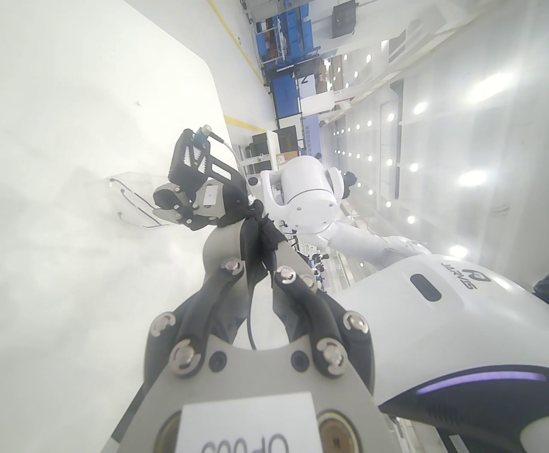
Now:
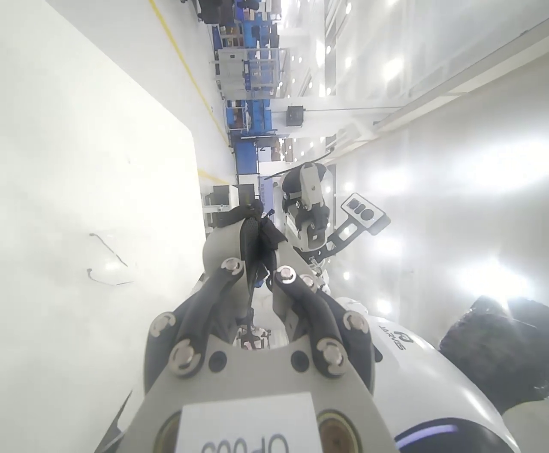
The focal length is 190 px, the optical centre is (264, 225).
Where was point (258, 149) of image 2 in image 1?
[299, 82]
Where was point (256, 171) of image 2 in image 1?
[298, 111]
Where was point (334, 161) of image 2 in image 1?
[401, 75]
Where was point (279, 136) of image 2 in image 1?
[323, 56]
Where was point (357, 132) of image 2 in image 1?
[440, 18]
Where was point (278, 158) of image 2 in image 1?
[324, 89]
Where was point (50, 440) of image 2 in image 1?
[120, 339]
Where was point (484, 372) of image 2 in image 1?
out of view
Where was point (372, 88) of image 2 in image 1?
out of view
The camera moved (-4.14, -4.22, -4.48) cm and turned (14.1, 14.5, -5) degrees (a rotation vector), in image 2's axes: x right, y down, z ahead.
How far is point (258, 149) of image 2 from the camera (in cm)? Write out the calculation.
Match in image 1: (299, 82)
Lens distortion: small
Corrected for the turn = (299, 82) rotated by (-14.1, -14.5, 5) degrees = (258, 148)
Shift in y = 148 - 149 = -1 px, too small to triangulate
Depth by eye ≈ 643.2 cm
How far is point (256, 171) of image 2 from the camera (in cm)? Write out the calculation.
Match in image 1: (298, 111)
Lens distortion: small
Corrected for the turn = (298, 111) rotated by (-14.1, -14.5, 5) degrees = (255, 170)
Shift in x = 255 - 256 = -1 px, too small to triangulate
Depth by eye ≈ 637.7 cm
